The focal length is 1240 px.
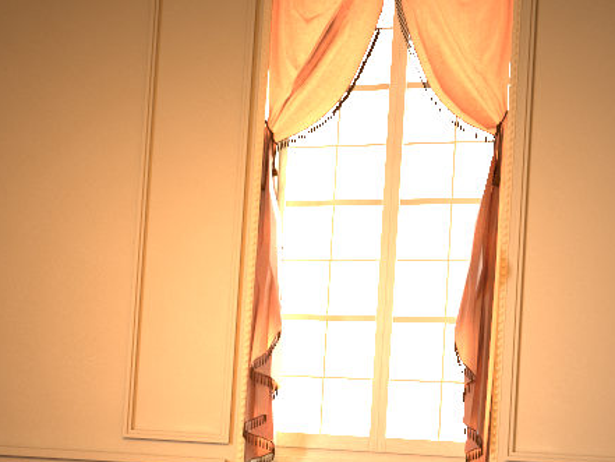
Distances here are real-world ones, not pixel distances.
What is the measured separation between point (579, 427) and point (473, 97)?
5.70 feet

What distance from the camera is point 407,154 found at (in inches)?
262

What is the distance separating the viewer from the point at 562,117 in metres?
6.02

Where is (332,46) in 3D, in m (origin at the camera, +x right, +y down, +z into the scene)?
(0.13, -0.95, 6.65)

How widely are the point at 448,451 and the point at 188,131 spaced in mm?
2187

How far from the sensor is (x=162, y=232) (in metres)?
6.65

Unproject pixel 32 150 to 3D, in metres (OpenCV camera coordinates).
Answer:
(-1.46, -0.42, 6.67)

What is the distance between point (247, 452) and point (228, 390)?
34cm

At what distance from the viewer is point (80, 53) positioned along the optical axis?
6.79 metres

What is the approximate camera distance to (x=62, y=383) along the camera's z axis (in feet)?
21.3

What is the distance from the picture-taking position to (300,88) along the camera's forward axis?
262 inches

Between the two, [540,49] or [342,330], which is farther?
[342,330]

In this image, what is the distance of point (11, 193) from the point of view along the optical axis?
21.7ft

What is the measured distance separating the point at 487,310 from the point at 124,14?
2.55 meters

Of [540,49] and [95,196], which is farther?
[95,196]

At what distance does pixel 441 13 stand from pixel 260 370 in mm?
2045

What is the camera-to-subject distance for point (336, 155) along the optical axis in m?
6.79

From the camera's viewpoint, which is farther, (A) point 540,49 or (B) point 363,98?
(B) point 363,98

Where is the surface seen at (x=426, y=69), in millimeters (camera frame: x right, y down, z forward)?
(607, -818, 6491)

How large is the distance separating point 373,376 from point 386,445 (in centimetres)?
37

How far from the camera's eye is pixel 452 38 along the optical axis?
21.2 ft
